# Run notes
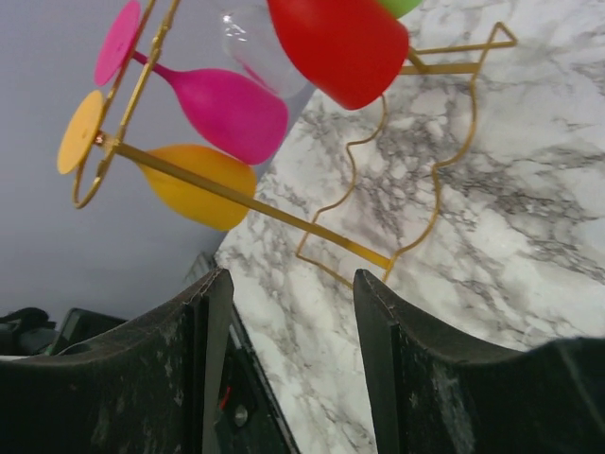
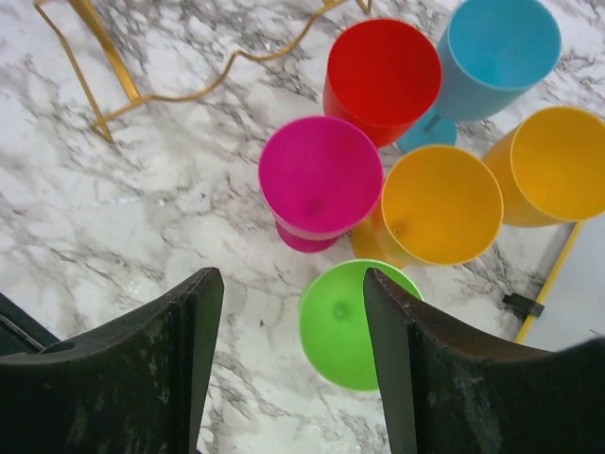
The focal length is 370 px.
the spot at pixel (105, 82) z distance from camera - 42.7 centimetres
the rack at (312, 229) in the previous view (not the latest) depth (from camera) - 41.8 centimetres
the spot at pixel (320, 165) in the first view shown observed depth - 61.6 centimetres
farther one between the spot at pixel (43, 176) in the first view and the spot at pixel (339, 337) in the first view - the spot at pixel (43, 176) in the first view
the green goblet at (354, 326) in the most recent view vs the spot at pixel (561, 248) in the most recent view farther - the spot at pixel (561, 248) in the most recent view
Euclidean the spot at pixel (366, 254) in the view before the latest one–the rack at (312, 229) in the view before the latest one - 7.0 centimetres
